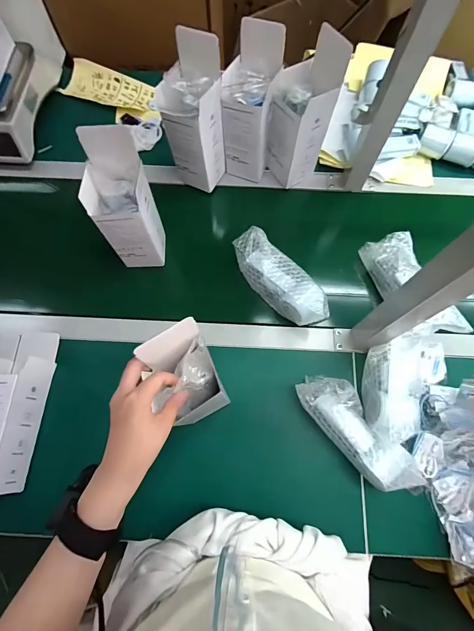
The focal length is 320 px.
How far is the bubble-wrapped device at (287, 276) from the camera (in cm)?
57.1
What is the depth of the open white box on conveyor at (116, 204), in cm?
51.3
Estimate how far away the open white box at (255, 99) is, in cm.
58.6
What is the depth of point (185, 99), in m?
0.53
